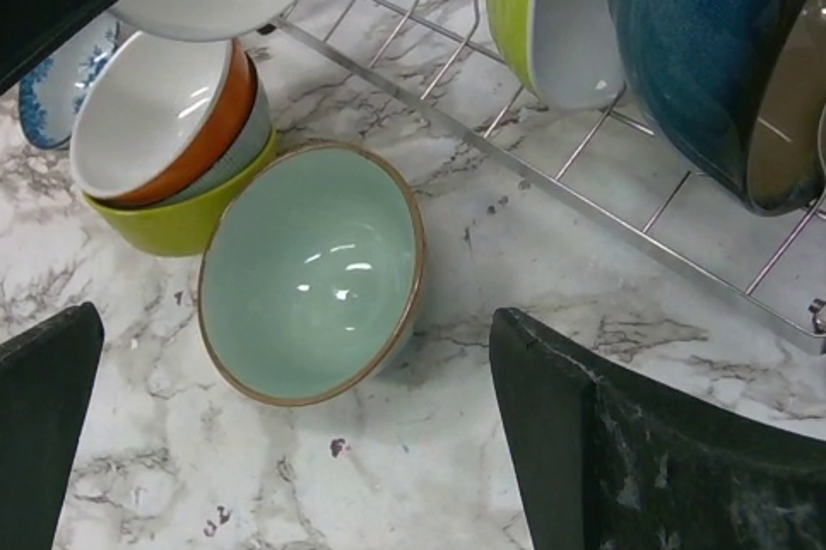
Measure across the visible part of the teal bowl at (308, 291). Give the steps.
Real size ≈ 11.8 cm
Edge pixels: (283, 404), (341, 144)
Size in pixels = √((341 - 283)² + (404 - 144)²) = 266 px
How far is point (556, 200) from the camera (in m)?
0.30
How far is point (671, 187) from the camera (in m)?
0.28
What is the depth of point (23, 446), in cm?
11.3
